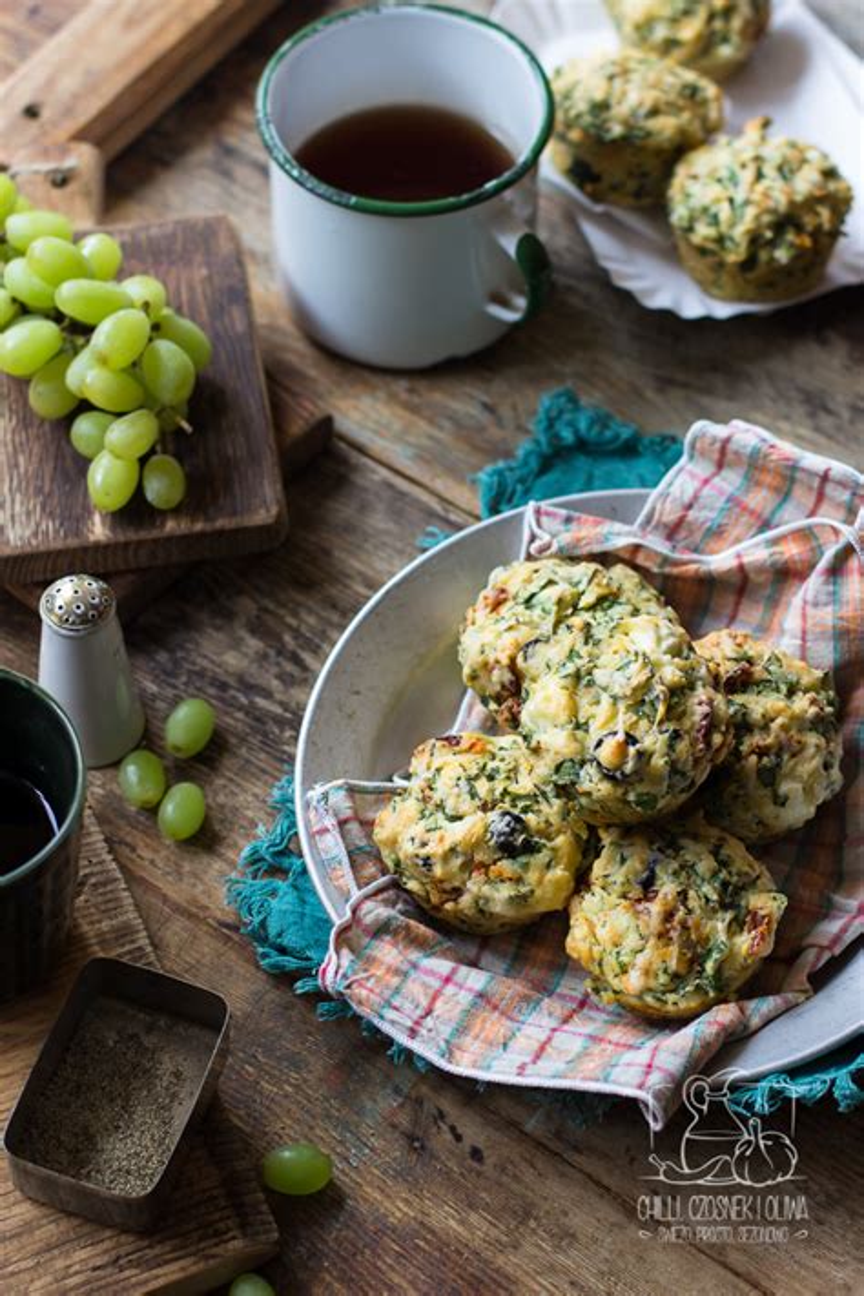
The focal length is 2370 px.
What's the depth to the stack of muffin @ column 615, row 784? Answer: About 76.5 centimetres.
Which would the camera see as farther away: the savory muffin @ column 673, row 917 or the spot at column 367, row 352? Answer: The spot at column 367, row 352 is more distant.
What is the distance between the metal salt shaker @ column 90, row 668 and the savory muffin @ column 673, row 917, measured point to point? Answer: Somewhere around 22.8 centimetres.
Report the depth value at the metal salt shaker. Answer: That's 84.4 centimetres.
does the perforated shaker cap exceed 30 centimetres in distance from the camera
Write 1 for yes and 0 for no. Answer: 1
